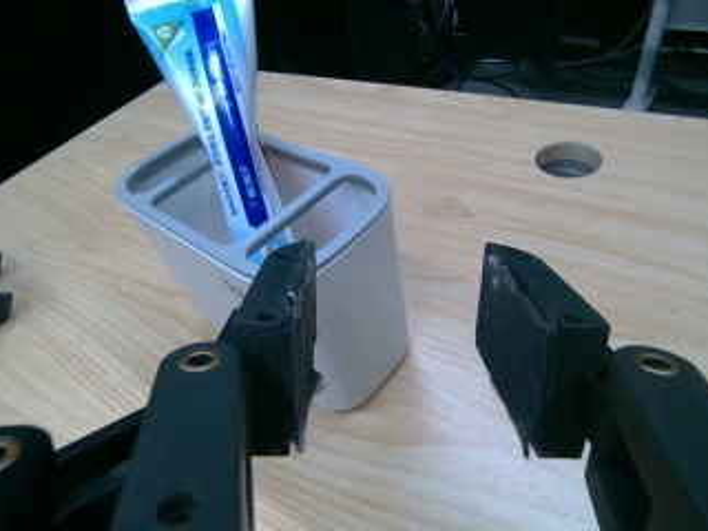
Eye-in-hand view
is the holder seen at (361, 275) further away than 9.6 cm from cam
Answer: Yes
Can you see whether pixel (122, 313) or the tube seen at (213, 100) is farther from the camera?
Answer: Pixel (122, 313), I'd say.
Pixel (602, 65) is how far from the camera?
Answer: It's 173.8 cm away.
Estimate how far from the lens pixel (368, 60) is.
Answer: Looks like 170.5 cm.
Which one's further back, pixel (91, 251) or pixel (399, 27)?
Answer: Pixel (399, 27) lies farther out.
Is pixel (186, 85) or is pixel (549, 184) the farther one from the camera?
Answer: It's pixel (549, 184).
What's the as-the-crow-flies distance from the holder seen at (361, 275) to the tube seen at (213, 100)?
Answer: Close to 10.4 cm.
